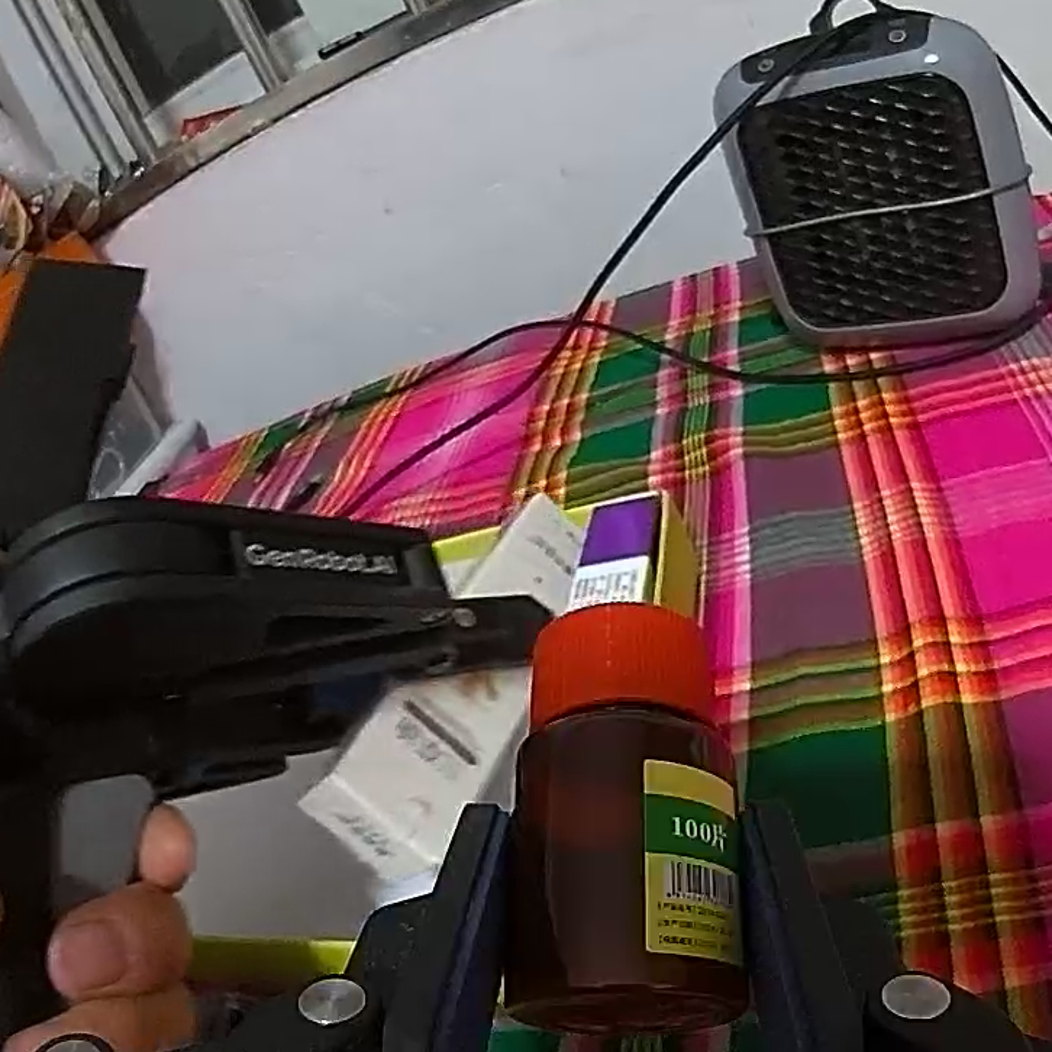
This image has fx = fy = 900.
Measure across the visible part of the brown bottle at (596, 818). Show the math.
Real span ≈ 2.8 cm
Opposite edges: (513, 818), (733, 818)
Span in pixels = 733 - 513 = 220 px
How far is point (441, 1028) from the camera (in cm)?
7.6
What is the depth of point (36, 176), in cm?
57.1
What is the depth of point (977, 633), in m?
0.23
